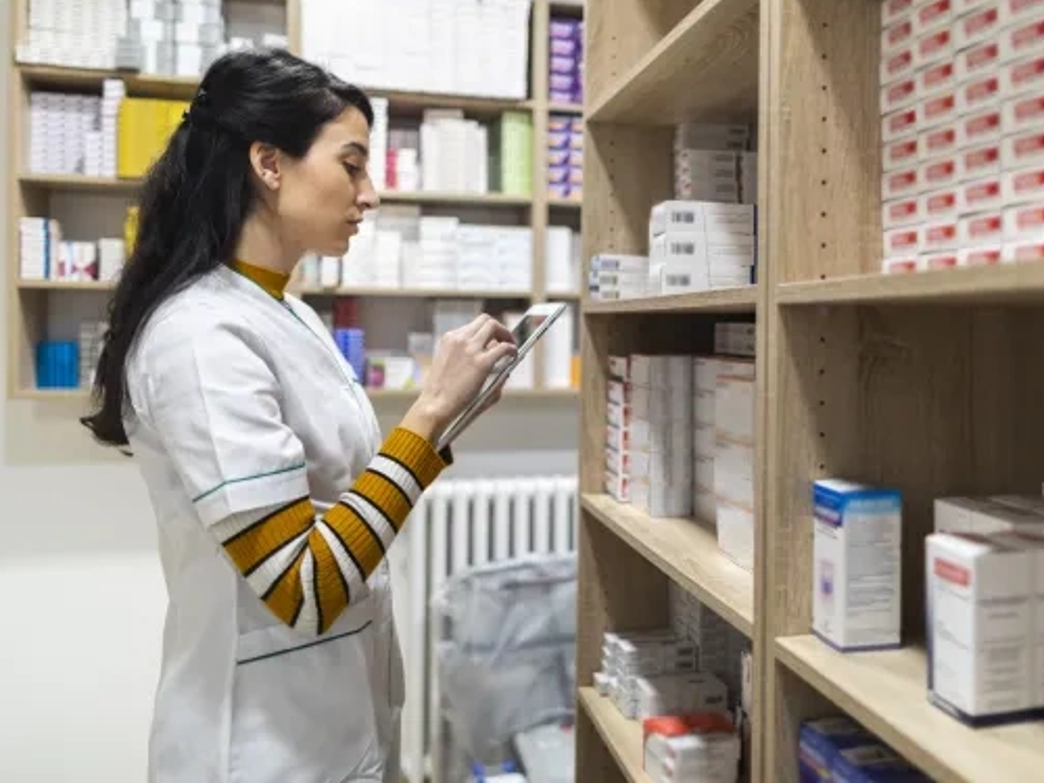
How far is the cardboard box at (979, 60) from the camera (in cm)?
94.2
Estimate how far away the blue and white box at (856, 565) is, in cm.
106.0
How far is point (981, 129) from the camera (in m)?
0.935
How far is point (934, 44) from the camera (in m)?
1.018
